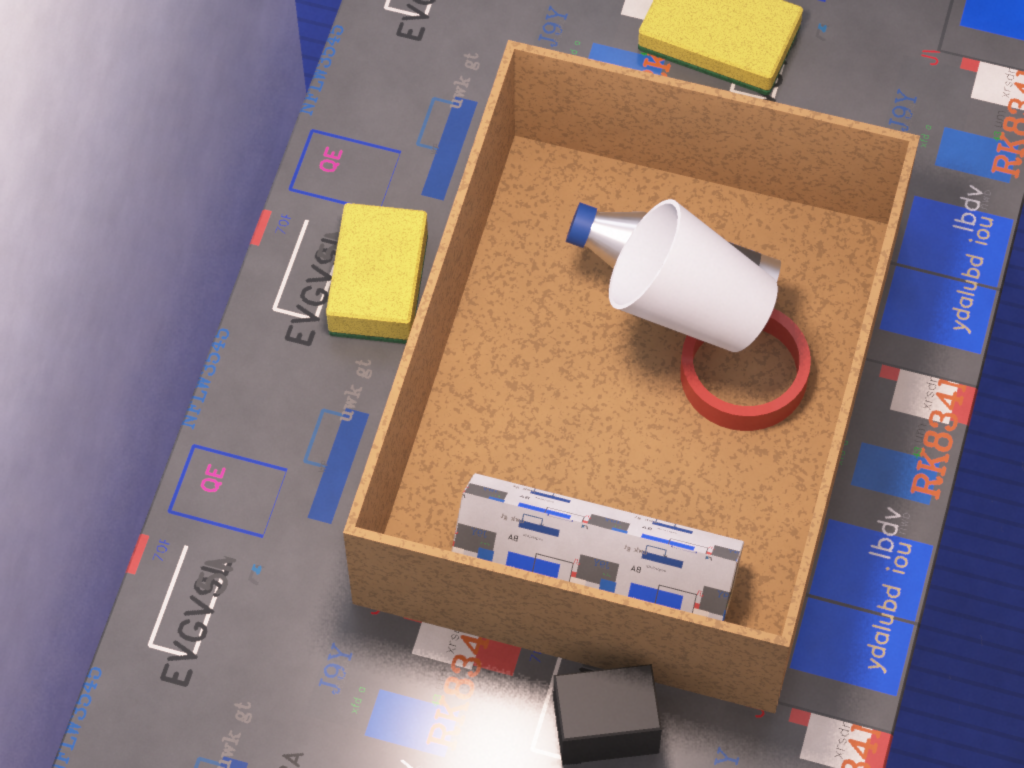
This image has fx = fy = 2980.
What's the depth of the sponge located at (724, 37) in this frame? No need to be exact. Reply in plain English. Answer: The depth of the sponge located at (724, 37) is 7 feet.
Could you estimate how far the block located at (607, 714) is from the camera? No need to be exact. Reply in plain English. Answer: The block located at (607, 714) is at a depth of 6 feet.
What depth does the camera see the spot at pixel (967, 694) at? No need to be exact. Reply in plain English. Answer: Relative to the camera, the spot at pixel (967, 694) sits at a depth of 9 feet.
